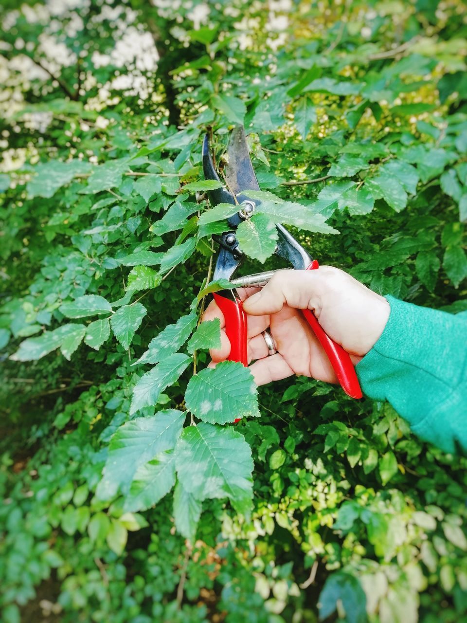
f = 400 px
How far off is the serrated leaf seen at 137,448 from whoever took this picture? about 227 mm
Bigger object, the serrated leaf seen at 137,448 or the pruning shears? answer pls the pruning shears
Measure how far the pruning shears seen at 234,258 and the red grip seen at 334,352 are from each other. about 102 mm
